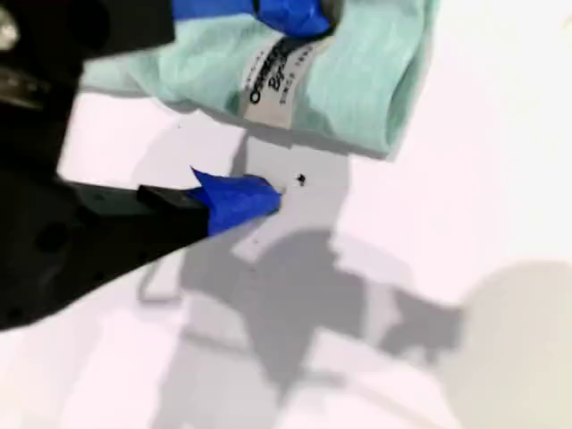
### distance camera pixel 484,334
78 mm

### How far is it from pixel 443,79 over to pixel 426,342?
63 mm

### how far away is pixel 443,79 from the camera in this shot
86 mm

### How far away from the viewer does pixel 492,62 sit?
82 mm

